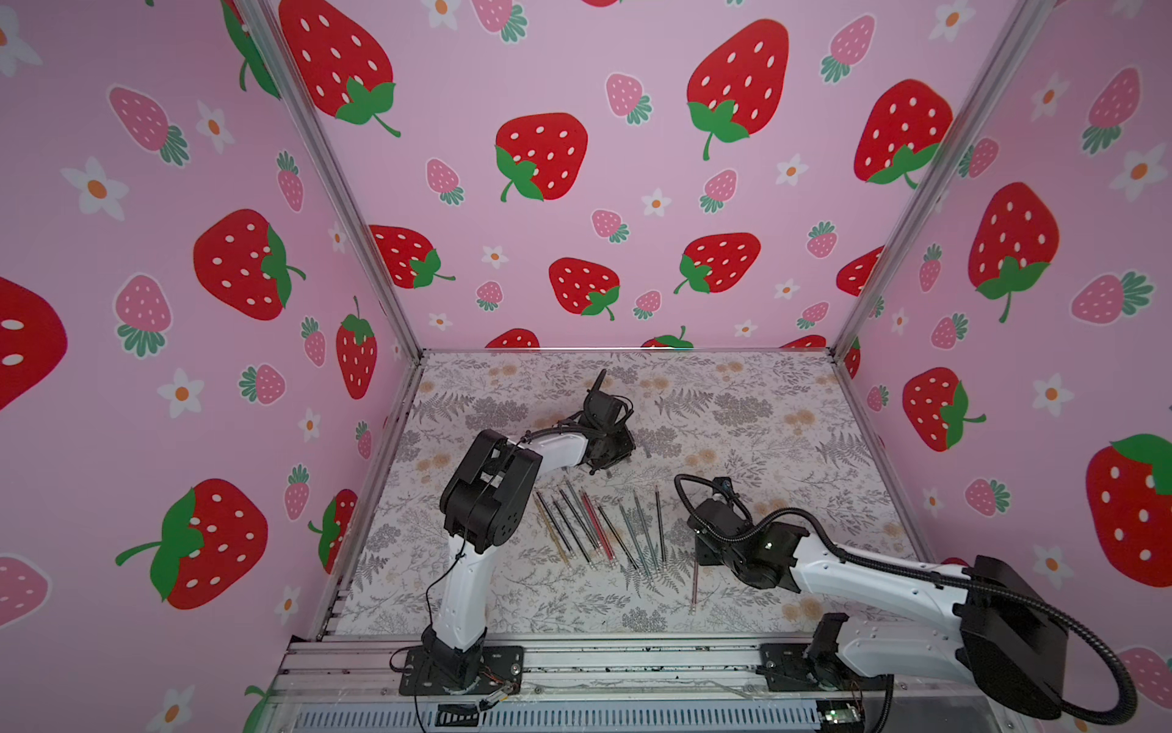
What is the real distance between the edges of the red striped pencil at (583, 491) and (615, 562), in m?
0.16
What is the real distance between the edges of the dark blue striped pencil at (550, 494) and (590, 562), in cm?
16.5
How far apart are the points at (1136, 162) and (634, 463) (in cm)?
87.8
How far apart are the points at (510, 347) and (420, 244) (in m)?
0.36
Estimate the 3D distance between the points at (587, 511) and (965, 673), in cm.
62.8
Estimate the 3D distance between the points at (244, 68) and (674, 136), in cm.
71.5
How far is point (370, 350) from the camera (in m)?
1.07
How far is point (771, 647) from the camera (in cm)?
77.3
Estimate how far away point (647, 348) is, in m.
1.27
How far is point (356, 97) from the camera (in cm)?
79.8
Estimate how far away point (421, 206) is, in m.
0.94
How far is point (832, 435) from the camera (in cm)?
106.9
